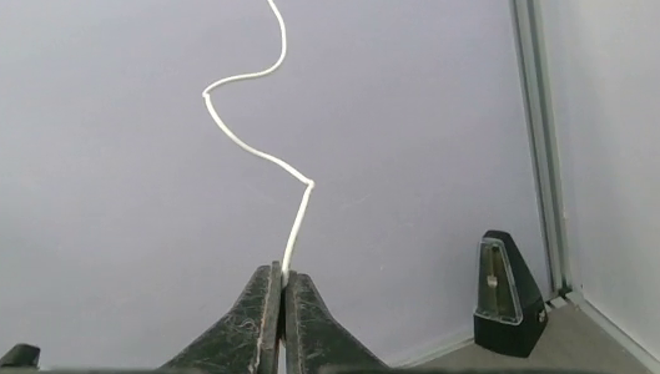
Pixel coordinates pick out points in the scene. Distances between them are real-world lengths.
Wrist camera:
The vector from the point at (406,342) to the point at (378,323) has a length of 7.5 centimetres.
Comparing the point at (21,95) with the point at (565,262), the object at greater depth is the point at (565,262).
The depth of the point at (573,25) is 73.4 centimetres.
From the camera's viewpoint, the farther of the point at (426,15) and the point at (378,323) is the point at (378,323).
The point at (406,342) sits 99.7 centimetres from the camera.
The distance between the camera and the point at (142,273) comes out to 82.2 centimetres.
